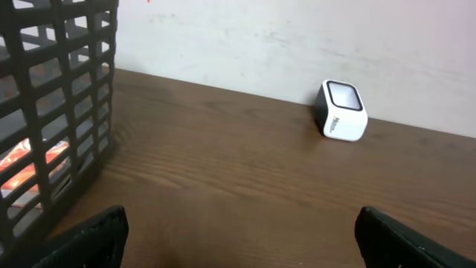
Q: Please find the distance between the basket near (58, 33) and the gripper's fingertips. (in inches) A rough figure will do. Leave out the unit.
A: 7
